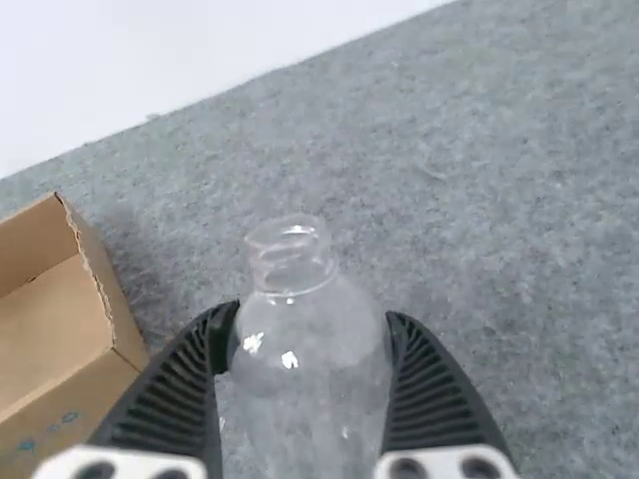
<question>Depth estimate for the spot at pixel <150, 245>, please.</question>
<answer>Around 0.347 metres.</answer>
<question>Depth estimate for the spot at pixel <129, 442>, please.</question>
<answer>Around 0.082 metres.</answer>
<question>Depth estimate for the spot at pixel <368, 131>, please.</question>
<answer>Around 0.378 metres.</answer>
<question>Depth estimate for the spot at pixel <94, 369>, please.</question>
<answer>Around 0.228 metres.</answer>
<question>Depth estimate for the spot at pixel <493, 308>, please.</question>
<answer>Around 0.253 metres.</answer>
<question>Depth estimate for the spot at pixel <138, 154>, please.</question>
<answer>Around 0.433 metres.</answer>
